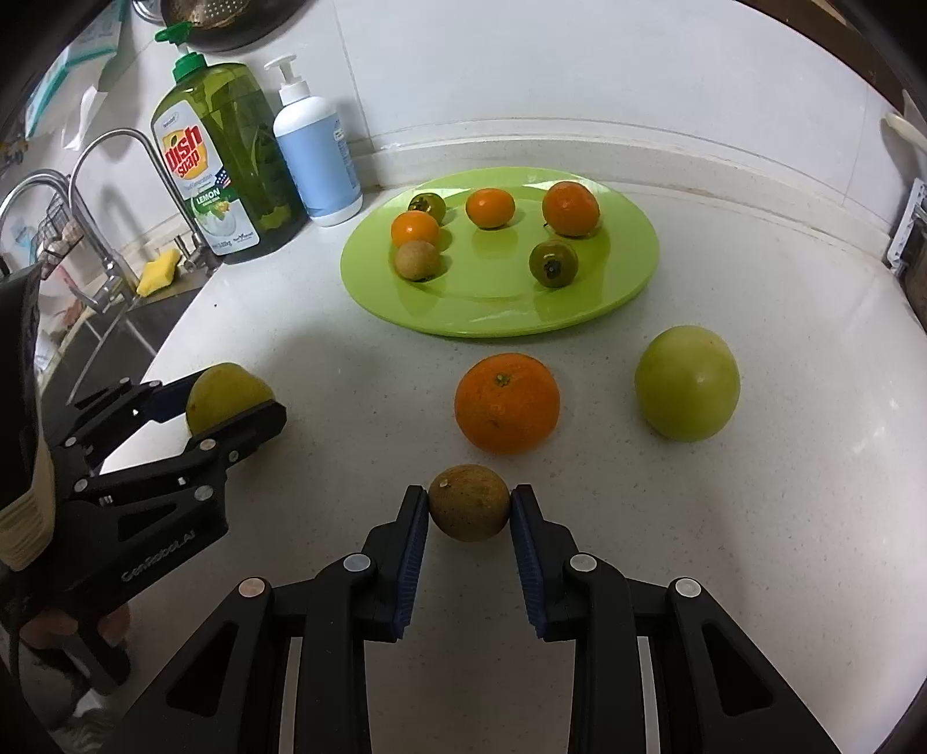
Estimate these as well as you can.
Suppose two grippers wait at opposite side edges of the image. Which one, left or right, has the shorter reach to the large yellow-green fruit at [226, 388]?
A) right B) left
B) left
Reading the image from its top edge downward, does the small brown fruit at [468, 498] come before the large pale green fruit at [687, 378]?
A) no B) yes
A) no
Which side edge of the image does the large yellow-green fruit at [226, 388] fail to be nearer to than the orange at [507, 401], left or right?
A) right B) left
A) right
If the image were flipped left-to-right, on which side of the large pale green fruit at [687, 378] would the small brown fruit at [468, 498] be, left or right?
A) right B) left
A) right
